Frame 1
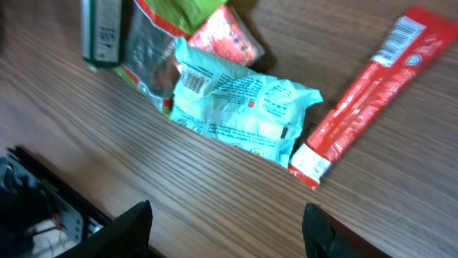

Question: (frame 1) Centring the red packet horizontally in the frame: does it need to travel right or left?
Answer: Left.

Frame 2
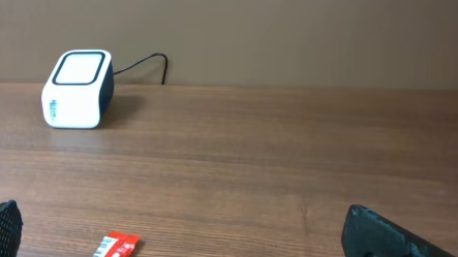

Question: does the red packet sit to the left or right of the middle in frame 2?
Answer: Left.

